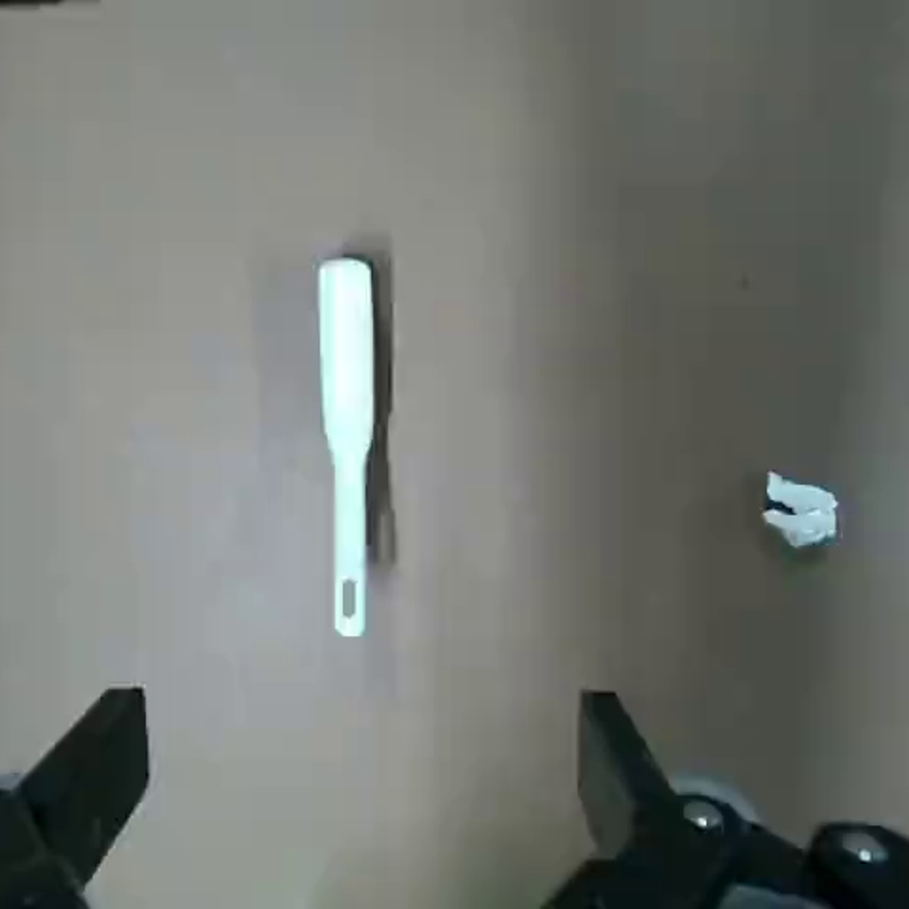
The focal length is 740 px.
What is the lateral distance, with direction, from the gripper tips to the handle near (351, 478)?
Left 1.7 inches
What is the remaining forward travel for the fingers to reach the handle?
16.8 inches
